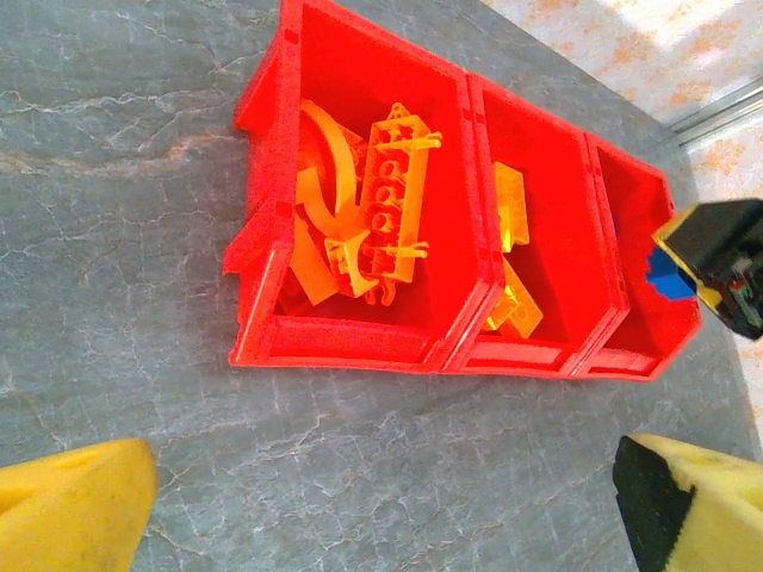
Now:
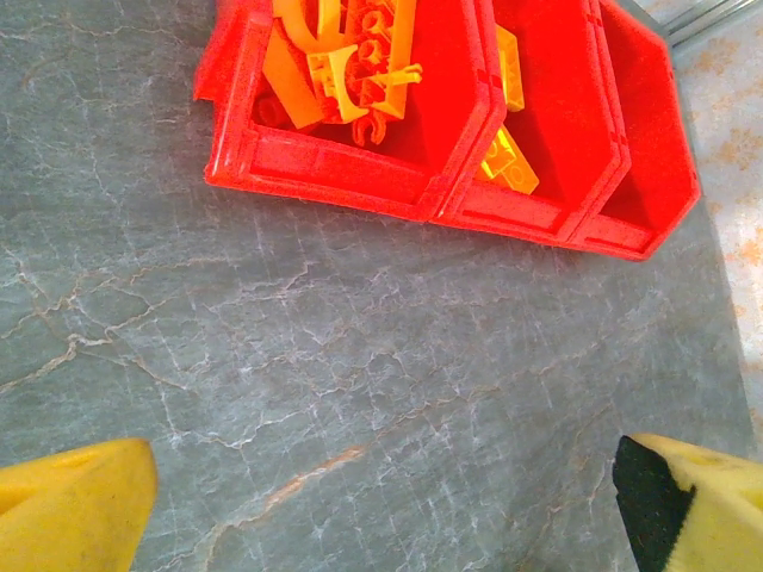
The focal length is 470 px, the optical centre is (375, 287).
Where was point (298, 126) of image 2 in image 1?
[314, 303]
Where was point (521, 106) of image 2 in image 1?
[526, 241]
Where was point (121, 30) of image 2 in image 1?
[163, 217]
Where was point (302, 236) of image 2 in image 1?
[315, 390]
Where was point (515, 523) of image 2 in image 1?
out of view
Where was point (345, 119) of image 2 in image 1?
[356, 294]
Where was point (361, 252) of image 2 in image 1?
[371, 399]
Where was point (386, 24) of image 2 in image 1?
[398, 196]
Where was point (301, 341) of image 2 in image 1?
[310, 495]
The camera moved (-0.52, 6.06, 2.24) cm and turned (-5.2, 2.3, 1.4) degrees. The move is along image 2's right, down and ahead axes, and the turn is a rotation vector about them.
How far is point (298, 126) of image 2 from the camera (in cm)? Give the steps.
Same point in image 1: (314, 303)
Lens distortion: small
With the camera's turn undone = (314, 303) rotated by (5.2, -2.3, -1.4) degrees = (295, 262)
Parallax in y = 262 − 126 = 136 px
Pixels from centre = 262 − 287 = -25 px
Depth = (focal length × move down − pixels from centre × move ahead) ÷ parallax = (470 × 6.06 − (-25) × 2.24) ÷ 136 = (2848.2 − (-56)) ÷ 136 = 2904.2 ÷ 136 = 21.4 cm
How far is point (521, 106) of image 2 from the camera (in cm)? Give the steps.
Same point in image 1: (526, 241)
Lens distortion: small
With the camera's turn undone = (526, 241) rotated by (5.2, -2.3, -1.4) degrees = (506, 195)
Parallax in y = 195 − 106 = 89 px
Pixels from centre = 195 − 287 = -92 px
Depth = (focal length × move down − pixels from centre × move ahead) ÷ parallax = (470 × 6.06 − (-92) × 2.24) ÷ 89 = (2848.2 − (-206.08)) ÷ 89 = 3054.28 ÷ 89 = 34.3 cm
